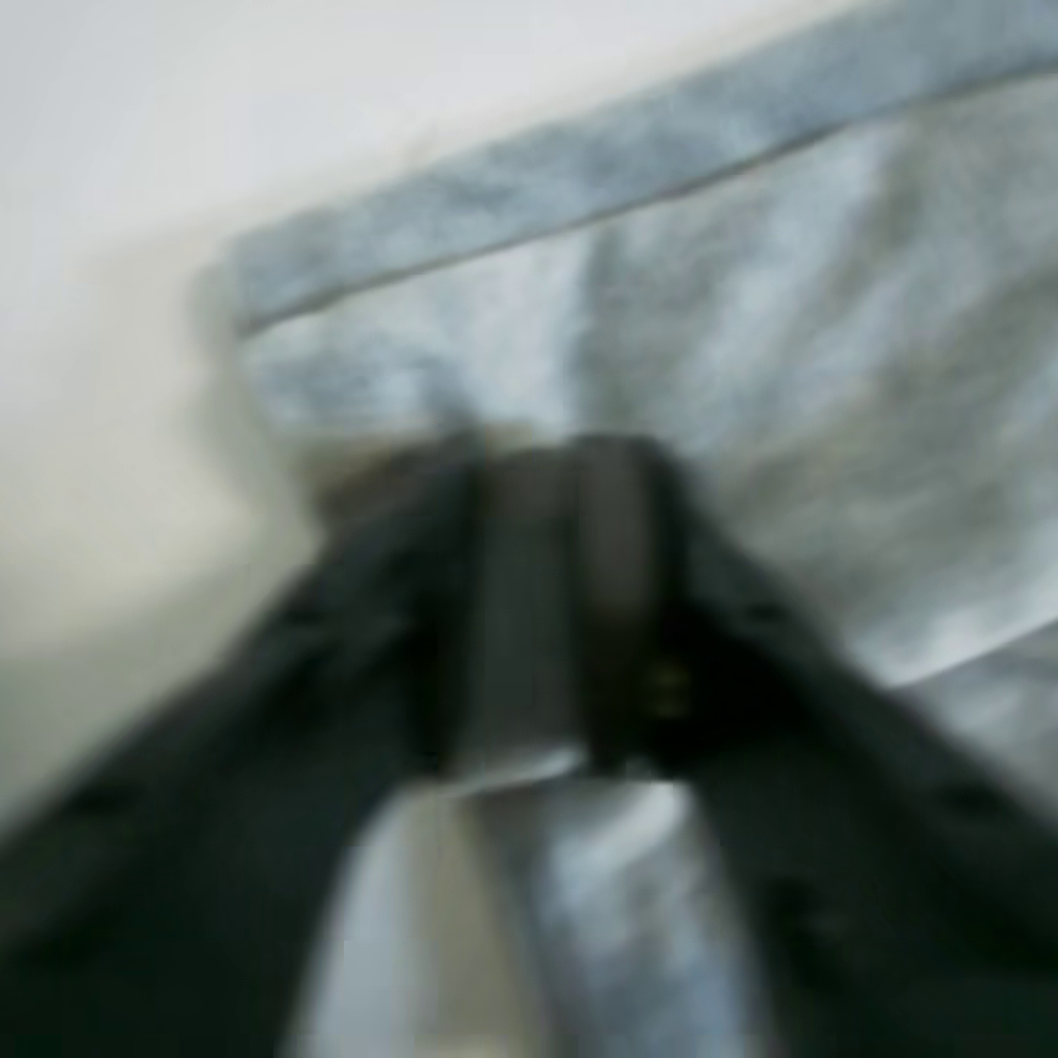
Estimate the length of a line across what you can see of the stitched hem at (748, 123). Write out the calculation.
True size ≈ 1.5 cm
Edges: (728, 60), (760, 160)
Apparent size = √((760 - 728)² + (160 - 60)²) = 105 px
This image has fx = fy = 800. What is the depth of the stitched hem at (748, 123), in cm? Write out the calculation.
Depth = focal length × true size / apparent size = 800 × 1.5 / 105 = 11.4 cm
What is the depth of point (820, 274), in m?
0.122
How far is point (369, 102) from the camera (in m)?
0.124
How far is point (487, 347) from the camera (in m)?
0.121
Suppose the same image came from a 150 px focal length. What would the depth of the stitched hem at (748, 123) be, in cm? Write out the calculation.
Depth = focal length × true size / apparent size = 150 × 1.5 / 105 = 2.1 cm
